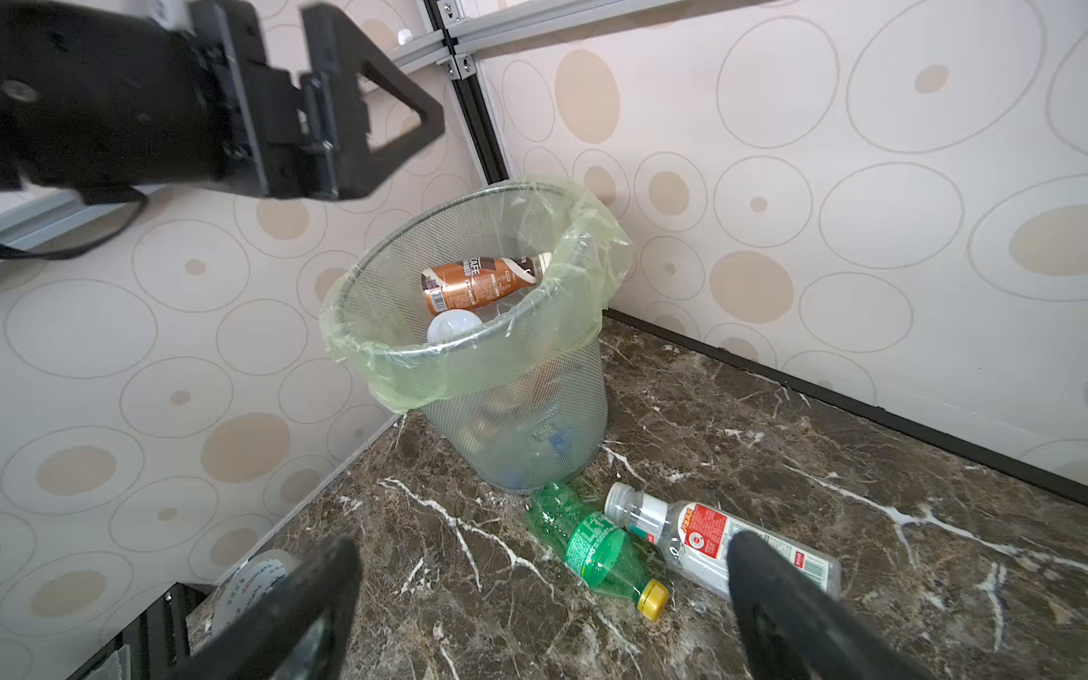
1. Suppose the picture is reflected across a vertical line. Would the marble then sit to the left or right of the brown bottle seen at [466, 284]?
Left.
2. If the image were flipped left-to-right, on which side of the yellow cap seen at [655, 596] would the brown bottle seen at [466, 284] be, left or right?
Right.
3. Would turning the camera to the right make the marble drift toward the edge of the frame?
No.
